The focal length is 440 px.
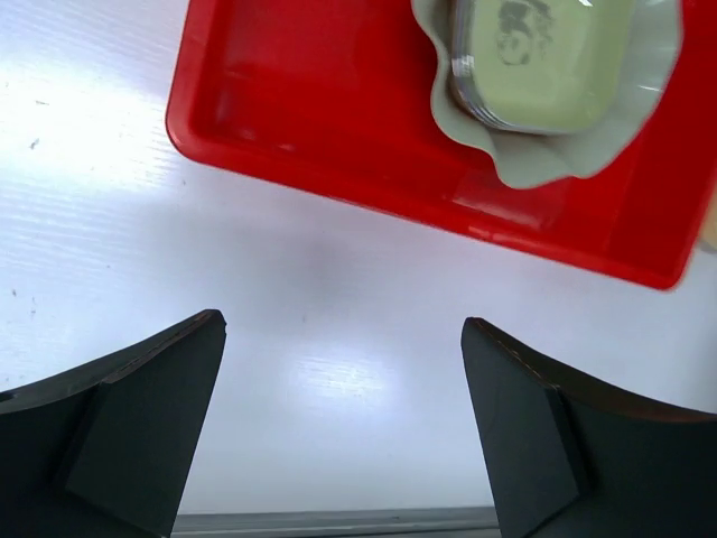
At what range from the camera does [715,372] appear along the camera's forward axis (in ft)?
1.887

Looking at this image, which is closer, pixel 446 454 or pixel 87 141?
pixel 87 141

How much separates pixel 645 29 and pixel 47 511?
44.8 cm

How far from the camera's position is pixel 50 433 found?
68mm

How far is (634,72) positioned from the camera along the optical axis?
1.147 ft

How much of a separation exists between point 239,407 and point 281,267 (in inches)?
4.81

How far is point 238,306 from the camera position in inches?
13.41

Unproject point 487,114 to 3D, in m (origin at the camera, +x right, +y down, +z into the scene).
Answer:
(0.091, -0.111, 0.308)

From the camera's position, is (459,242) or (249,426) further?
(459,242)

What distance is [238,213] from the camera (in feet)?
1.064

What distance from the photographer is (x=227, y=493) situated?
1.235 feet

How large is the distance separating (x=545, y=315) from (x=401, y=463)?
0.208 m

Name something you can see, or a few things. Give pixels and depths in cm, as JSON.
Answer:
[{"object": "scalloped plate", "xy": [560, 151], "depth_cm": 35.1}, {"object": "small dish", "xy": [543, 57], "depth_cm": 34.6}]

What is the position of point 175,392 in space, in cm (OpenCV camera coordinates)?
(-4.7, 3.1, 11.2)

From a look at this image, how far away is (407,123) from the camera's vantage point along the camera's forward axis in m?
0.349

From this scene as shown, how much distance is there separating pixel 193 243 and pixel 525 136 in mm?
269

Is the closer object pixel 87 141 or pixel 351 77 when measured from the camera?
pixel 87 141

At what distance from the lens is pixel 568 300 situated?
456 millimetres
